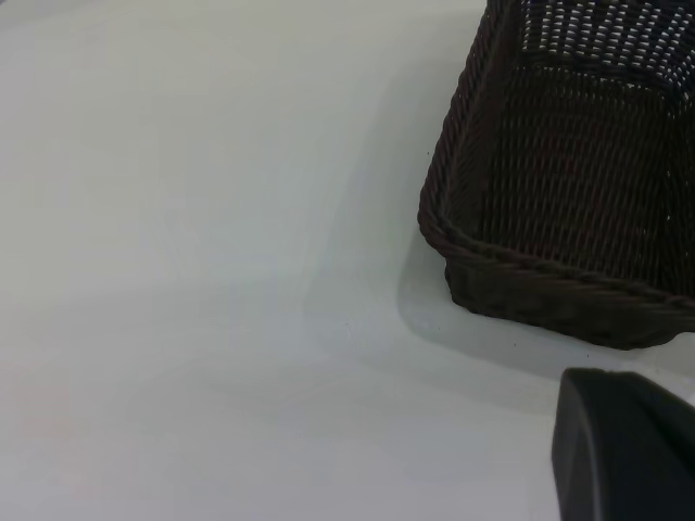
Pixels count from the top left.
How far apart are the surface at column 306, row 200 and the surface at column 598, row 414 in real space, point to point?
My estimate is 43.6 centimetres.
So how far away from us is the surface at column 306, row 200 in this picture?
52.6 centimetres.
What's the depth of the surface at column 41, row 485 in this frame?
40.8 centimetres, roughly.
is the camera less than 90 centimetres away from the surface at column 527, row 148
yes
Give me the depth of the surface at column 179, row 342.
Estimated at 46.0 centimetres.
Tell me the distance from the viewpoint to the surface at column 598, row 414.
Roughly 10.4 centimetres.
